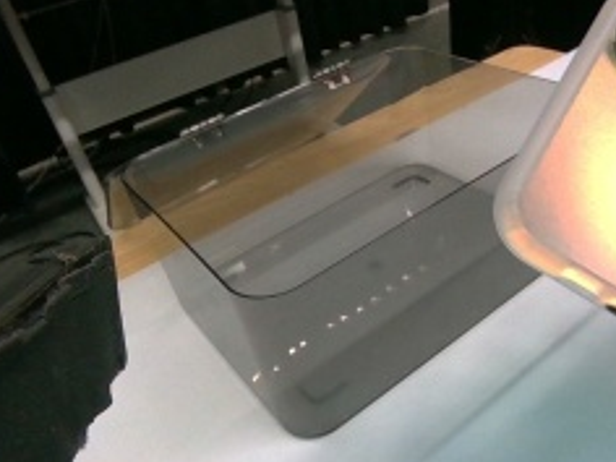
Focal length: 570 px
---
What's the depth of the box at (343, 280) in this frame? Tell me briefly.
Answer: The camera is 23.7 centimetres from the box at (343, 280).
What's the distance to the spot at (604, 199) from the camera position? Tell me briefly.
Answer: It's about 12.7 centimetres away.
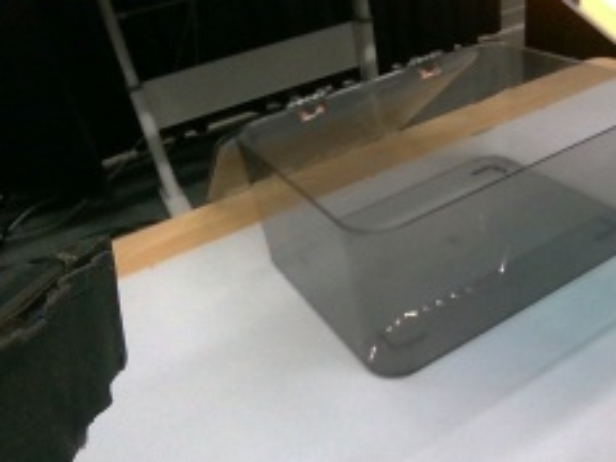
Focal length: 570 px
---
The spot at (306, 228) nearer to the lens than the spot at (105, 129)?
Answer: yes
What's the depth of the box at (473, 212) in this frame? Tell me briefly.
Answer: 27.1 centimetres from the camera.
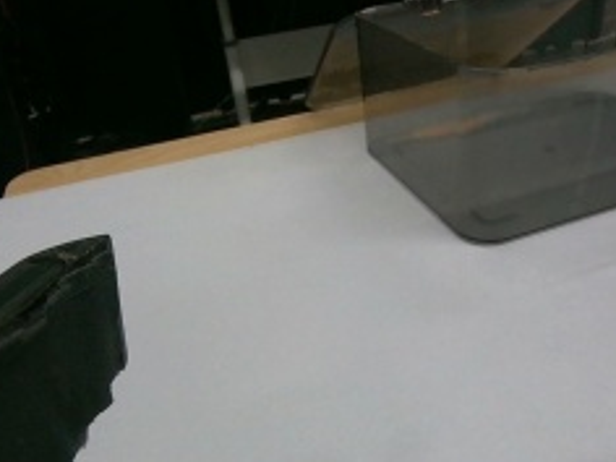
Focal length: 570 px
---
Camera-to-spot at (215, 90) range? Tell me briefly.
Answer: Roughly 184.9 centimetres from the viewpoint.
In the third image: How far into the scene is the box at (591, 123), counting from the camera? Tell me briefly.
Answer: Somewhere near 28.5 centimetres.
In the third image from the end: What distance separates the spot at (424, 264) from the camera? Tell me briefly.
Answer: The camera is 26.5 centimetres from the spot at (424, 264).
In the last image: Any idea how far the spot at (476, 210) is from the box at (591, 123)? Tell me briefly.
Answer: Somewhere around 7.3 centimetres.
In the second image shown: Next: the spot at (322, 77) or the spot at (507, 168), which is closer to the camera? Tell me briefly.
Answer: The spot at (507, 168) is nearer.
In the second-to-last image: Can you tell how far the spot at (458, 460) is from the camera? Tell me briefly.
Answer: I'd estimate 25.8 centimetres.
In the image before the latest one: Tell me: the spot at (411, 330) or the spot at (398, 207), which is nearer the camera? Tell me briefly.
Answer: Should be the spot at (411, 330).
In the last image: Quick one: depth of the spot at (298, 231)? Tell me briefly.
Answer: Roughly 34.7 centimetres from the viewpoint.
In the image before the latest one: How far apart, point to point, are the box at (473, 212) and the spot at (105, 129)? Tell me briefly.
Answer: Just about 164.2 centimetres.
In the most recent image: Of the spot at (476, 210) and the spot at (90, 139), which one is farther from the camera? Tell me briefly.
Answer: The spot at (90, 139) is further away.
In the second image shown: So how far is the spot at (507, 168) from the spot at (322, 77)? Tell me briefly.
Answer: 163.1 centimetres
